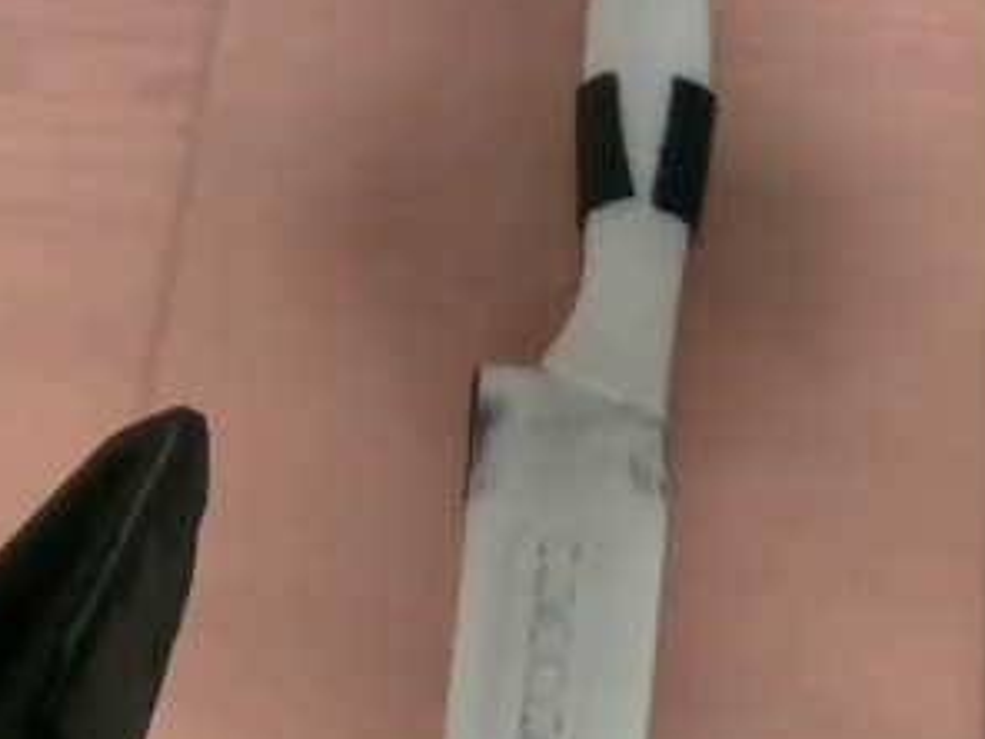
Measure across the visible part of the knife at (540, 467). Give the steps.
True size ≈ 3.9 cm
Edges: (470, 460), (662, 481)
Apparent size = sqrt((662 - 470)^2 + (481 - 460)^2) = 193 px
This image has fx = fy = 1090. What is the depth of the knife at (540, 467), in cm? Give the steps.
Depth = focal length * true size / apparent size = 1090 * 3.9 / 193 = 22.0 cm
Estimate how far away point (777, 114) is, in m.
0.25
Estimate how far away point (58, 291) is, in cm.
24.5
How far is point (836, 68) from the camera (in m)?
0.25
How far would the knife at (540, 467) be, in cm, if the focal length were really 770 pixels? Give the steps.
Depth = focal length * true size / apparent size = 770 * 3.9 / 193 = 15.6 cm
